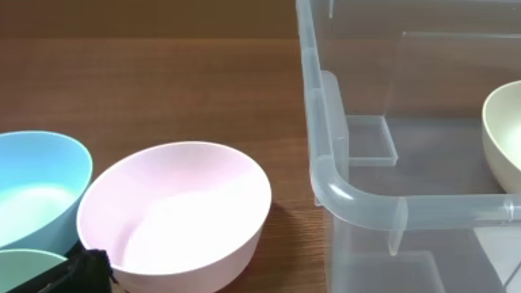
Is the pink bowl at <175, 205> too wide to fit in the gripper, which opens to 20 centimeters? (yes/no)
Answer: No
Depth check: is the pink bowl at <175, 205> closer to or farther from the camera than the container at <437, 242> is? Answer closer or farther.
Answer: farther
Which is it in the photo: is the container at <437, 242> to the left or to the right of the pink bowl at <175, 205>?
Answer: right
